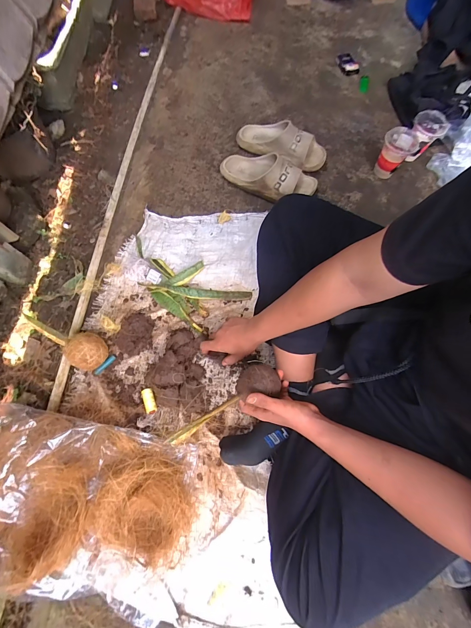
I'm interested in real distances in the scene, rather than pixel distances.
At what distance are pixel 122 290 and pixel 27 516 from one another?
498mm

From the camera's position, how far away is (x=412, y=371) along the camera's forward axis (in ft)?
1.402

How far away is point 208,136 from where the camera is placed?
0.992 meters

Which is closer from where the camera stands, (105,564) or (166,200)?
(105,564)

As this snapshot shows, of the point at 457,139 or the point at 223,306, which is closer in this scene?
the point at 223,306

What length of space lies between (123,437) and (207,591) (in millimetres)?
321

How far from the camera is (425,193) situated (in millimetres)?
896

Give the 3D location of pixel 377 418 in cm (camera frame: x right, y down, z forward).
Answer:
(23.1, 17.1, 46.5)

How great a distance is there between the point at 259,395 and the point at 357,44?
1639mm

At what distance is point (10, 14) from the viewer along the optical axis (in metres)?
0.579

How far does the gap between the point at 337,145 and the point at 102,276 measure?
0.888 m

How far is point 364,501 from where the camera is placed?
1.308ft

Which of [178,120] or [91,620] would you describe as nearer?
[91,620]

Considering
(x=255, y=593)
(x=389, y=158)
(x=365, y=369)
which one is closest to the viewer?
(x=365, y=369)

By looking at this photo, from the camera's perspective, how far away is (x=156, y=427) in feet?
2.070

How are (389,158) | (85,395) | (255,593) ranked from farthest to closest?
(389,158), (85,395), (255,593)

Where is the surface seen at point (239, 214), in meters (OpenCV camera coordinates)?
(0.011, -0.301, 0.860)

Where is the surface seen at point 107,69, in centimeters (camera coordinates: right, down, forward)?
(-46.2, -88.4, 102.9)

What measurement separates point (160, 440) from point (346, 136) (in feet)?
3.701

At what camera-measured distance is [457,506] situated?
0.330 meters

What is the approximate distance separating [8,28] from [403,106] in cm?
120.3

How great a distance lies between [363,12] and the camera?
4.596 ft

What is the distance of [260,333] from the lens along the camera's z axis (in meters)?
0.543
